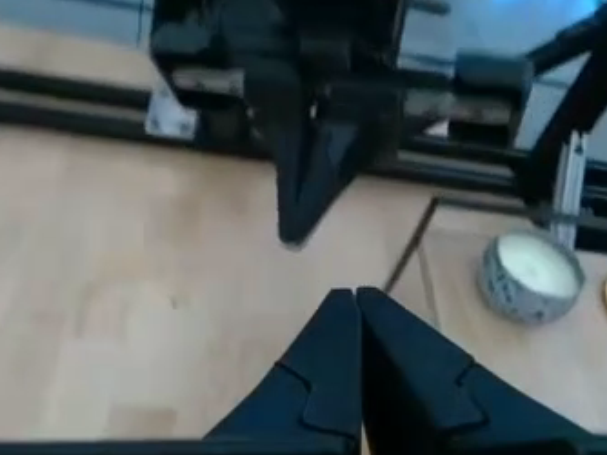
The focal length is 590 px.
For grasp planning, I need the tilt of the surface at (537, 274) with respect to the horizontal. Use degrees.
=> Approximately 6 degrees.
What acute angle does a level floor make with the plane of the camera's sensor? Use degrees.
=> Approximately 43 degrees.
